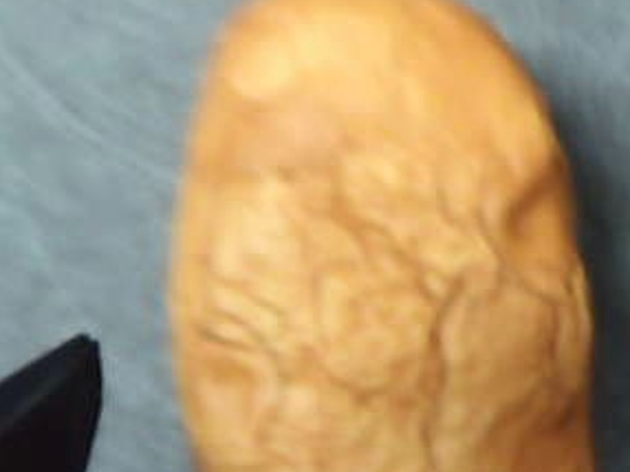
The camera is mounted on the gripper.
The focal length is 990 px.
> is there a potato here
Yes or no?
yes
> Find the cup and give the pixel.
not visible
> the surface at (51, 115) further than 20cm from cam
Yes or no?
no
